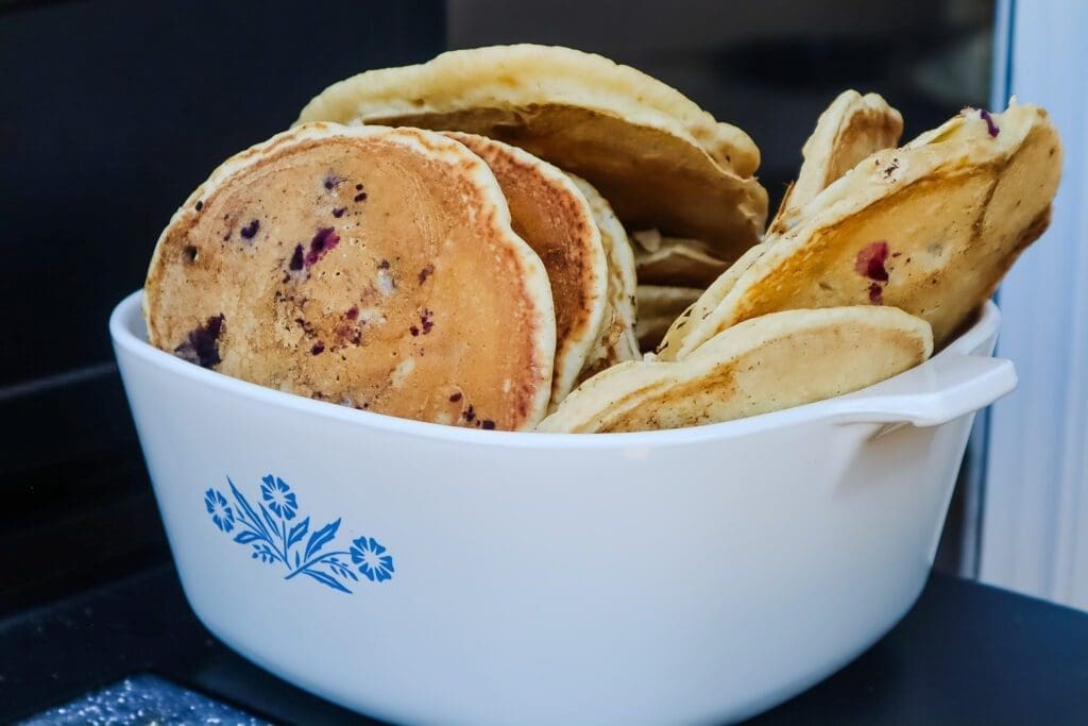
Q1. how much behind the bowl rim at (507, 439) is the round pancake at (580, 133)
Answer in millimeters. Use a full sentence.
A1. Along the optical axis, the round pancake at (580, 133) lies beyond the bowl rim at (507, 439) by 85 mm.

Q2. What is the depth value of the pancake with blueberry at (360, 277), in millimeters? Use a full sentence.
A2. The pancake with blueberry at (360, 277) sits 504 mm from the camera.

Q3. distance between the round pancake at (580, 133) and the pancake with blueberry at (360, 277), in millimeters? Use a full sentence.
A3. The round pancake at (580, 133) and the pancake with blueberry at (360, 277) are 76 mm apart.

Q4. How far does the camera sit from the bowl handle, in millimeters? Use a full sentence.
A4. The bowl handle sits 457 mm from the camera.

